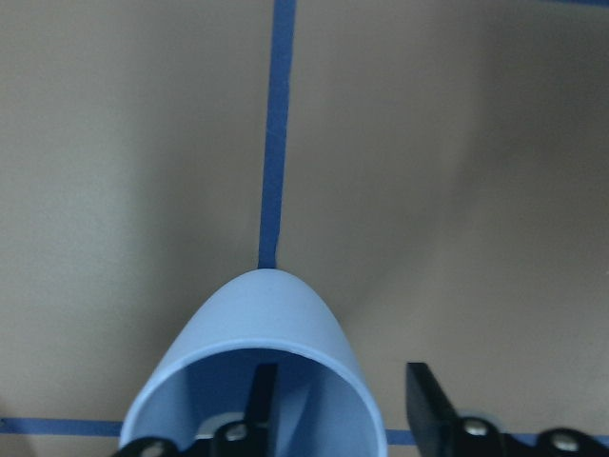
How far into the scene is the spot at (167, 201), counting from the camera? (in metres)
0.238 m.
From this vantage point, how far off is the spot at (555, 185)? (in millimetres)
249 mm.
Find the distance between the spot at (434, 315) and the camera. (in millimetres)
261 mm.
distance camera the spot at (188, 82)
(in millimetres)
226 mm.
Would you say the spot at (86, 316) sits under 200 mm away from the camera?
No.
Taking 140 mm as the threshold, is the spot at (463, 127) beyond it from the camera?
Yes.
